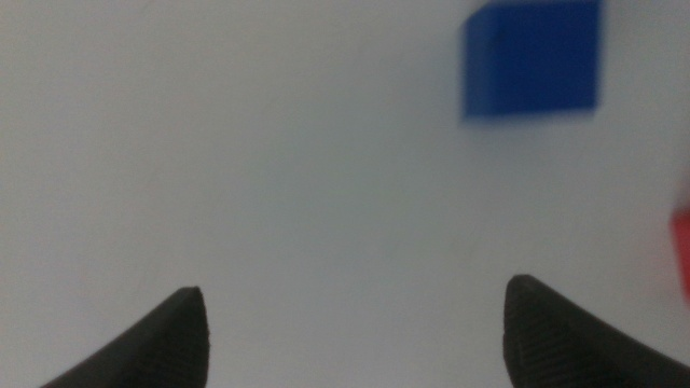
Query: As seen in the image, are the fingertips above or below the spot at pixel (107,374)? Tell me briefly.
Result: In the image, the fingertips are above the spot at pixel (107,374).
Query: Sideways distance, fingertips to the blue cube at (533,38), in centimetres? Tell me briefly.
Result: Roughly 7.9 cm to the right.
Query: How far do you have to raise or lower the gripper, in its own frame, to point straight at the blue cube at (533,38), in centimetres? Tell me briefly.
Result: Looks like 5.9 cm up.
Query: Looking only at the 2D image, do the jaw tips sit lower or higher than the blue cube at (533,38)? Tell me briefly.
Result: In the 2D image, the jaw tips appear lower than the blue cube at (533,38).
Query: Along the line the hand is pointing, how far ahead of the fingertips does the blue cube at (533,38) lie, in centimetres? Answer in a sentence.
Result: It's 12.5 cm.
